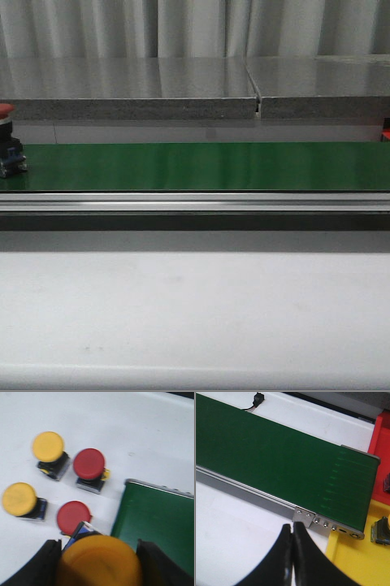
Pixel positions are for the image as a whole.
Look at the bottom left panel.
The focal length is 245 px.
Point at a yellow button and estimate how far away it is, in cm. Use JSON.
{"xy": [99, 579], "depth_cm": 10.0}
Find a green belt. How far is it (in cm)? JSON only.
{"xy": [189, 542], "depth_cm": 26.6}
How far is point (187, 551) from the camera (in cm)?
26.3
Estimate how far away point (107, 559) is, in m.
0.102
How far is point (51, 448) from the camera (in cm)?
28.7
